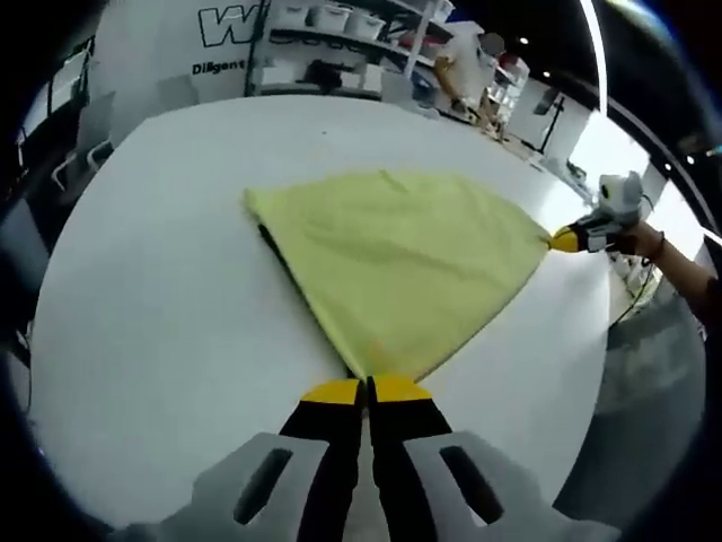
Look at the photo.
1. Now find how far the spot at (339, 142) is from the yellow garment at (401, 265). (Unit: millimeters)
302 millimeters.
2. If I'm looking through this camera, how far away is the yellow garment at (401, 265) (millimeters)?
185 millimeters.
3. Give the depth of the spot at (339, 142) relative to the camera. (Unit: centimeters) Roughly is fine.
38 centimeters.
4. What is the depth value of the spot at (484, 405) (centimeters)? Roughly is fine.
13 centimeters.
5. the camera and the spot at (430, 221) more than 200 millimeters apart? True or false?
True.
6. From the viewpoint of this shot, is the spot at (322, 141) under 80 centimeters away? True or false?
True.
